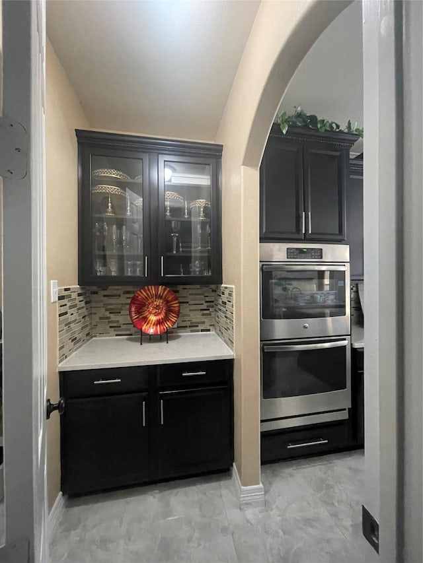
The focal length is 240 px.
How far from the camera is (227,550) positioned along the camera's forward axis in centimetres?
118

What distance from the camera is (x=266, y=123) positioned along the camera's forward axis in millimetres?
1219

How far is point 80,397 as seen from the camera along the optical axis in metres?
1.41

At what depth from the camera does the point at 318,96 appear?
167 centimetres

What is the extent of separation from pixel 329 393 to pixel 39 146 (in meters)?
2.09

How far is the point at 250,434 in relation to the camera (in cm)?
142

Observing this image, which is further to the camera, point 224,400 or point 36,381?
point 224,400

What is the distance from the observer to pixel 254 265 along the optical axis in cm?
142

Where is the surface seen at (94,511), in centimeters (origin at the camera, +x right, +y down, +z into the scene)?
(-66, 131, 137)

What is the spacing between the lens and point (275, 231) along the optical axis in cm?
169

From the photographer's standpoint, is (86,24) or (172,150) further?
(172,150)

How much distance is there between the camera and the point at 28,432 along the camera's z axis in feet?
1.56

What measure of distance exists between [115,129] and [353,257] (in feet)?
7.24

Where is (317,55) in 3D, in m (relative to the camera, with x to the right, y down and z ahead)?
(0.59, -1.27, 1.35)

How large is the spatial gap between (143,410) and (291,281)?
1289 millimetres

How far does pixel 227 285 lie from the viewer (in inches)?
69.6

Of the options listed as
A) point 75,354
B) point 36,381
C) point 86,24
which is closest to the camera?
point 36,381

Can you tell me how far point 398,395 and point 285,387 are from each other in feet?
4.96

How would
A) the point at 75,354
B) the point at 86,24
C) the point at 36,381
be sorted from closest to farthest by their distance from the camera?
1. the point at 36,381
2. the point at 86,24
3. the point at 75,354

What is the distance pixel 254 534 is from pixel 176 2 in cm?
260

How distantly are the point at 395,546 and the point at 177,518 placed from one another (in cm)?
146

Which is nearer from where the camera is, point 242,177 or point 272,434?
point 242,177

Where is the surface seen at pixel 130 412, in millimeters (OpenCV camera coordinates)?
(-494, 799, 1470)
